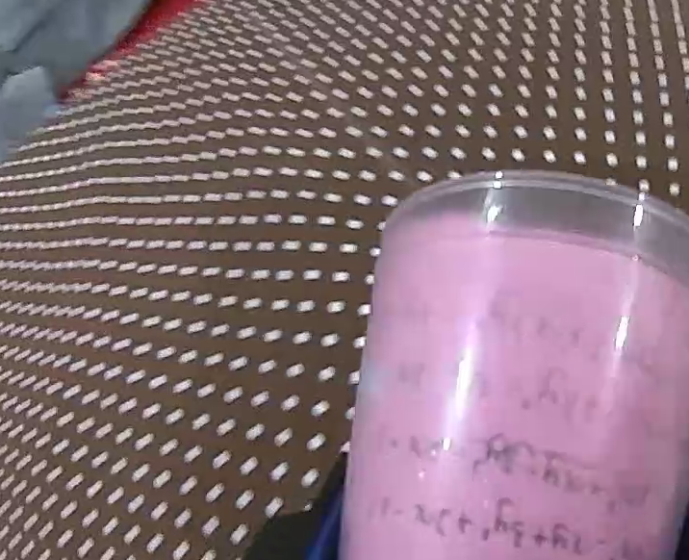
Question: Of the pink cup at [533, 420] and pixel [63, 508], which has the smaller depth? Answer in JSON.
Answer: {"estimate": "pink cup at [533, 420]"}

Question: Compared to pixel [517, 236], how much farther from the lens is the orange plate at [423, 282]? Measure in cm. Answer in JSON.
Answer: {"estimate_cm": null}

